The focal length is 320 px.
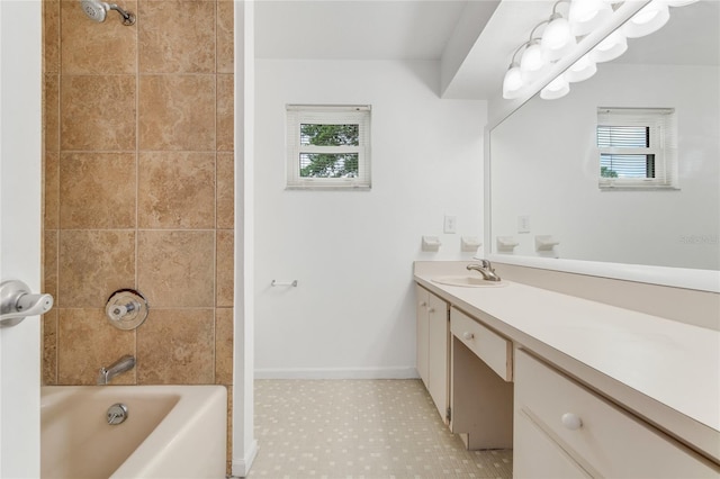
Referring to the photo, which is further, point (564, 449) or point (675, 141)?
point (675, 141)

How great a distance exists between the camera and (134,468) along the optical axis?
2.46 feet

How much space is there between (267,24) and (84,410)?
2.14 metres

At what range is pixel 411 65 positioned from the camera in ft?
7.52

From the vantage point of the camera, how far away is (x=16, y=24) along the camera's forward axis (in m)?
0.41

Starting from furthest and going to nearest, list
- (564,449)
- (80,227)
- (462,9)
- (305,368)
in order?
(305,368)
(462,9)
(80,227)
(564,449)

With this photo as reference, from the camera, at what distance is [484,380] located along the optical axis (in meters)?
1.48

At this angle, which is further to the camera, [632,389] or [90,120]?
[90,120]

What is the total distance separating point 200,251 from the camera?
1.29 metres

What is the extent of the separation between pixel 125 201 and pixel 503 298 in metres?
1.57

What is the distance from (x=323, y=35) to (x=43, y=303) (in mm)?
2156

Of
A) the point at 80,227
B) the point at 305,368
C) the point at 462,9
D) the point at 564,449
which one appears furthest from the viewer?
the point at 305,368

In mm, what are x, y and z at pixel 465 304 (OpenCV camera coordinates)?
(413, 254, 1264)

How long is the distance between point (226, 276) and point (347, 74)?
67.1 inches

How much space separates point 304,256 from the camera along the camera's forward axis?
7.46ft

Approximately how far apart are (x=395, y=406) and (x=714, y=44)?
1.96 meters

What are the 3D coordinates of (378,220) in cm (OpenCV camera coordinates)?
(13, -13, 228)

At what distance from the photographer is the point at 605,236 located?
48.4 inches

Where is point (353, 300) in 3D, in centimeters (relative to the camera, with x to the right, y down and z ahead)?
(-4, 44, 229)

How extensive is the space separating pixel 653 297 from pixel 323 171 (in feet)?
6.25

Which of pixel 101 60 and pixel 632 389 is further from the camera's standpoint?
pixel 101 60

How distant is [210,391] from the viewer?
1.22 meters

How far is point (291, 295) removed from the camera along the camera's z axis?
227 centimetres
